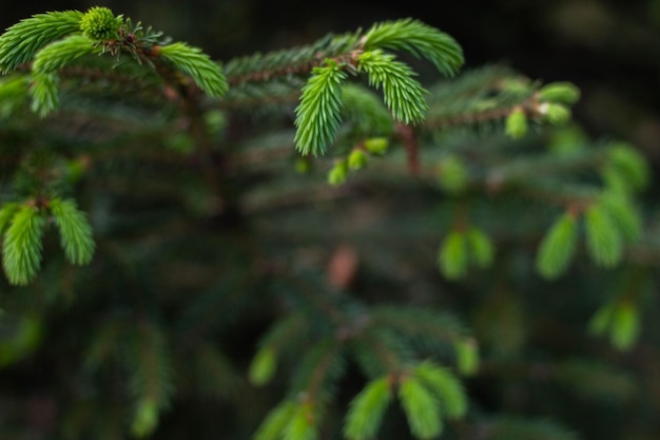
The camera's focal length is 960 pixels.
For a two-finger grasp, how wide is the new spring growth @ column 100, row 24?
1.8 cm
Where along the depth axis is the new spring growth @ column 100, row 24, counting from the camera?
42.5 cm
